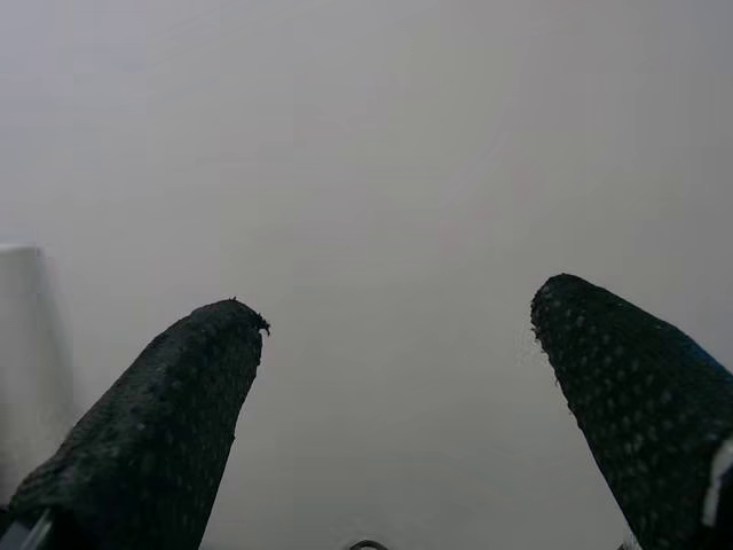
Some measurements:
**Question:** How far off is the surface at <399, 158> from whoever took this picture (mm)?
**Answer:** 458 mm

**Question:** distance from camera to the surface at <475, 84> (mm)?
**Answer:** 433 mm

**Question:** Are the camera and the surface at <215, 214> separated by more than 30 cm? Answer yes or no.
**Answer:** yes

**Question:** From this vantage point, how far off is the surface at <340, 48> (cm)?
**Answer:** 43.5 cm

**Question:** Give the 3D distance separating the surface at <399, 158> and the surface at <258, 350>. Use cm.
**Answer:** 38.6 cm

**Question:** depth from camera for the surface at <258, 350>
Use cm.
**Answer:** 10.0 cm

